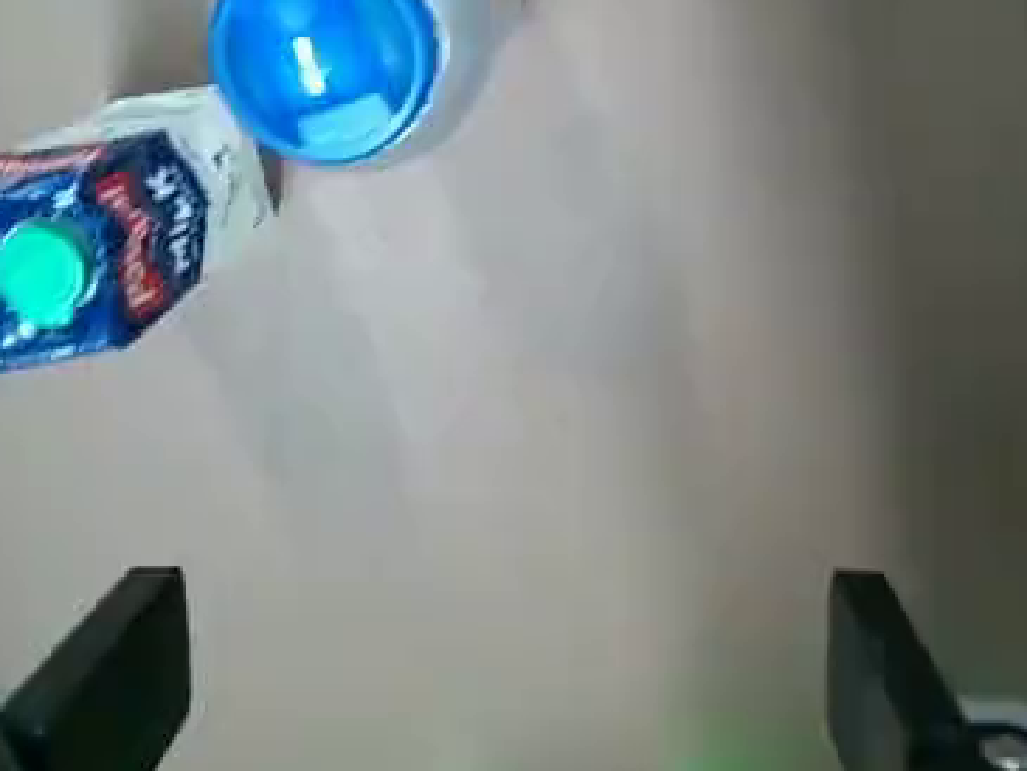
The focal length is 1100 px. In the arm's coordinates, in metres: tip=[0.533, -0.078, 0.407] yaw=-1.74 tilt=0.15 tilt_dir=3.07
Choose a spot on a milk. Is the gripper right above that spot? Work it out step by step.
Milk: at (63, 263)
Going straight down, the gripper lands at: (558, 112)
Offset right in the picture ~ -0.167 m
Offset up in the picture ~ -0.018 m
Picture right, in the arm's axes = (cos(yaw), sin(yaw)) = (cos(-1.74), sin(-1.74)) = (-0.168, -0.986)
Picture up, in the arm's axes = (-sin(yaw), cos(yaw)) = (0.986, -0.168)
Move = offset right * picture right + offset up * picture up = -0.167 * (-0.168, -0.986) + (-0.018) * (0.986, -0.168) = (0.010, 0.168) m
New position = tip + move = (0.533, -0.078) + (0.010, 0.168) = (0.543, 0.090) m
Length of the move = sqrt(0.010**2 + 0.168**2) = 0.168 m
Lined up (within 0.02 m)? 0.168 >= 0.02, so no
